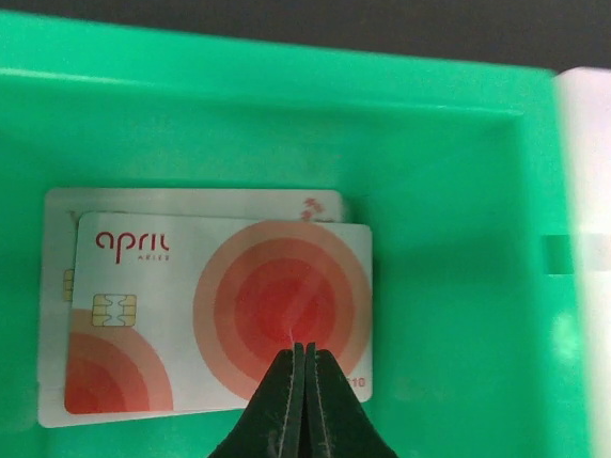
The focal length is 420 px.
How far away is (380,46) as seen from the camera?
16.1 cm

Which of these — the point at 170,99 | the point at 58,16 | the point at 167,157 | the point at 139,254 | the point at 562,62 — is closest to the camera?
the point at 170,99

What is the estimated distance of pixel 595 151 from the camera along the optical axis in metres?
0.077

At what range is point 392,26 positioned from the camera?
16.4 cm

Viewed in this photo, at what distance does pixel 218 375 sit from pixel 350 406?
64mm

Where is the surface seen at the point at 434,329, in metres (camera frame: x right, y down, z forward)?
(0.032, 0.025, 0.104)

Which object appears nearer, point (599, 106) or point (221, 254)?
point (599, 106)

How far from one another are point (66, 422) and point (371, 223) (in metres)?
0.104

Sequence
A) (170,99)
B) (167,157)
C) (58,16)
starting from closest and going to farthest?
(170,99)
(167,157)
(58,16)

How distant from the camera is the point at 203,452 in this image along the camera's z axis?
0.125 m

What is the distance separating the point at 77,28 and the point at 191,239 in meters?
0.069

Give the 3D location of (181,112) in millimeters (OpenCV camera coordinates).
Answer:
(-21, -20, 71)

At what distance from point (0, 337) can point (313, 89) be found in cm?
8.6

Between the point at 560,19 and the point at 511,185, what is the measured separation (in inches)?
6.06

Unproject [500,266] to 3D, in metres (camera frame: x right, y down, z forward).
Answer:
(0.037, 0.007, 0.080)

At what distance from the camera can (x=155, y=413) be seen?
0.375 feet

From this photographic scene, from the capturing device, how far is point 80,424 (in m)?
0.118

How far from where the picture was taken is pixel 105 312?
0.373ft

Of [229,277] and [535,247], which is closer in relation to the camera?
[535,247]

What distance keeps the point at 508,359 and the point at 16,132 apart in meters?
0.101

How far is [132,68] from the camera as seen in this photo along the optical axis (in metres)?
0.062

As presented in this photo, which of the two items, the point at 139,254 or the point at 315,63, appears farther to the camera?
the point at 139,254

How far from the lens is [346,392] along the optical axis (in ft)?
0.230
